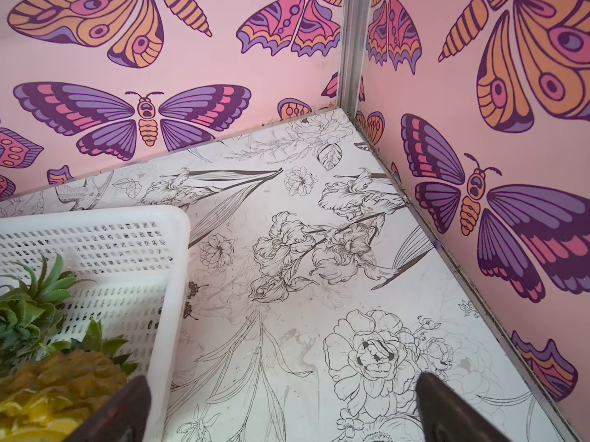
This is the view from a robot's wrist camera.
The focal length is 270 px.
How far do I need to slide sideways to line up with the pineapple at pixel [24, 310]?
Answer: 29.1 cm to the left.
Operator check: the white basket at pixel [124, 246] left or right of TCP?
Answer: Left.
Looking down the gripper's axis, how far ahead of the tips is the white basket?
Answer: Roughly 24.2 cm.
Tell me the distance from the viewpoint to the pineapple at pixel [24, 310].
Answer: Roughly 30.4 cm.
